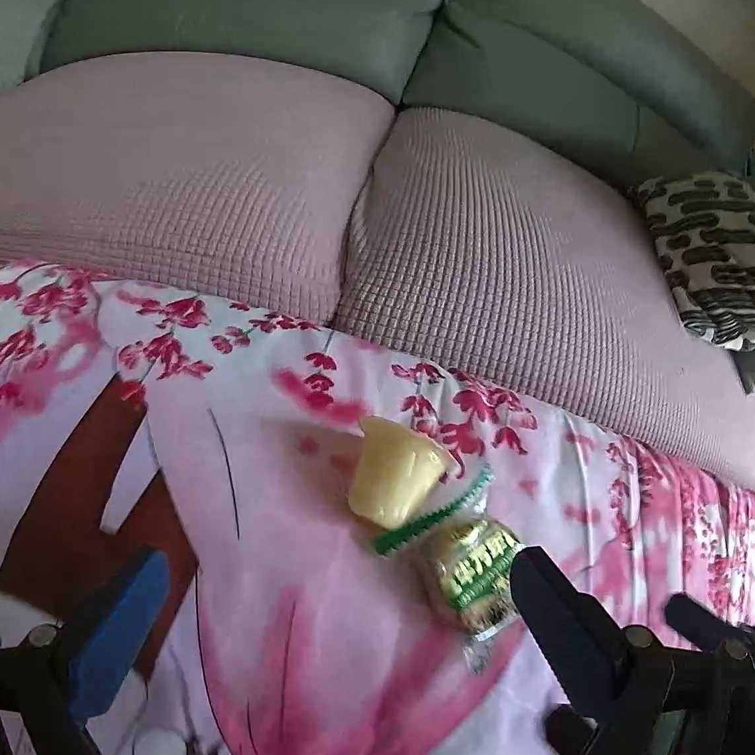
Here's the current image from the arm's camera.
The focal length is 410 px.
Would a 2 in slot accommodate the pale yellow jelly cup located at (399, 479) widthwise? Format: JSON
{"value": true}
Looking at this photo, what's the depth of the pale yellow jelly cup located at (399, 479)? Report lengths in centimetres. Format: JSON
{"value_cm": 16.3}
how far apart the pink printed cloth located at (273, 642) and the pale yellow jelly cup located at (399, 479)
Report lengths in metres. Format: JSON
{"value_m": 0.084}
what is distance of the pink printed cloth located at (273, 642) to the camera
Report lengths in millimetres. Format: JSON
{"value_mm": 146}
